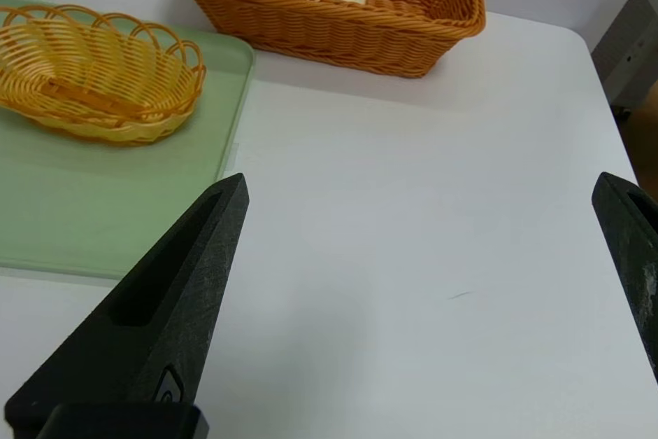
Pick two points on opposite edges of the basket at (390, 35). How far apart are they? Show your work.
Actual span ~ 26.0 cm
Edges: (206, 14), (484, 14)
Span in the image = 484 - 206 = 278 px
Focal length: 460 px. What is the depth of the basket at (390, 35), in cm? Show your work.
Depth = focal length * actual span / span in the image = 460 * 26.0 / 278 = 43.0 cm
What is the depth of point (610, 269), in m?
0.395
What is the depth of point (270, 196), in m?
0.369
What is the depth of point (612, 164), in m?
0.472
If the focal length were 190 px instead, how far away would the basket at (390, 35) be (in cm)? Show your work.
Depth = focal length * actual span / span in the image = 190 * 26.0 / 278 = 17.8 cm
